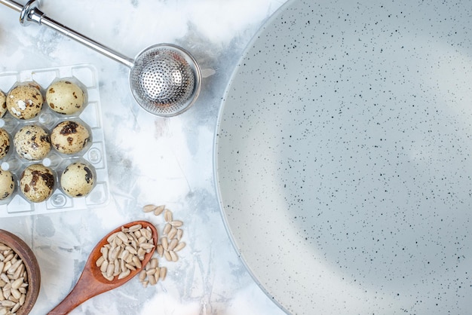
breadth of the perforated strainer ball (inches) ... 1.9
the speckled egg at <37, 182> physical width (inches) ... 1.0
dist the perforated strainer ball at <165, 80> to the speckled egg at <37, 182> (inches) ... 4.4
